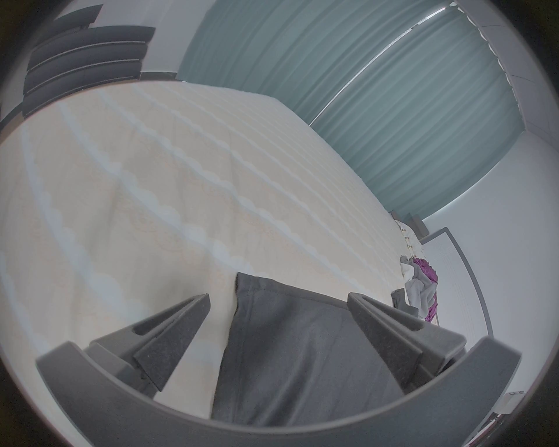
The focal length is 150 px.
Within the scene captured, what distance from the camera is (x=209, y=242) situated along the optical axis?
0.131 m

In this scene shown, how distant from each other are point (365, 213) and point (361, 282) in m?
0.380

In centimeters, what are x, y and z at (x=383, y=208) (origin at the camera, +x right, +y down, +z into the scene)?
(88.5, -13.3, 112.8)

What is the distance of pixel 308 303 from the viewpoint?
154 millimetres

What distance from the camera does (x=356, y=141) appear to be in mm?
1176

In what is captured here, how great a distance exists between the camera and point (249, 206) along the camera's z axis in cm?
18.7

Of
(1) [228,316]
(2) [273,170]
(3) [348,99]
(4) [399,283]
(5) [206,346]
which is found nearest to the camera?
(5) [206,346]

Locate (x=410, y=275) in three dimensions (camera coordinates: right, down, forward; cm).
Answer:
(54.8, 21.6, 48.9)

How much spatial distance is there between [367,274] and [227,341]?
308mm

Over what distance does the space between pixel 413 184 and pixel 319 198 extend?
5.445 ft

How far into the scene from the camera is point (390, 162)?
1.199 m

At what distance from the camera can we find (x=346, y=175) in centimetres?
74.0

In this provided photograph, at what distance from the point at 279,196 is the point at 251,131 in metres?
0.203

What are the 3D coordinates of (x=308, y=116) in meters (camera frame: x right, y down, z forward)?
(0.257, -0.936, 1.137)

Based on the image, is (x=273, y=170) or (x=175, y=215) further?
(x=273, y=170)

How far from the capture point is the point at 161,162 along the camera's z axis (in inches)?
5.46

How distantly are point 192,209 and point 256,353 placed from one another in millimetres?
141

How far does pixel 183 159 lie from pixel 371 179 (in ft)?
5.386

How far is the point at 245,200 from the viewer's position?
0.618 feet

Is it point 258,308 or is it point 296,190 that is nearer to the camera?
point 258,308

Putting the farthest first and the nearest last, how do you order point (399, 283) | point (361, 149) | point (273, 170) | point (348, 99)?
1. point (361, 149)
2. point (348, 99)
3. point (399, 283)
4. point (273, 170)

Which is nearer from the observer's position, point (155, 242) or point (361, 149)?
point (155, 242)

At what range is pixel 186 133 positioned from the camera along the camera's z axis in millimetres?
186
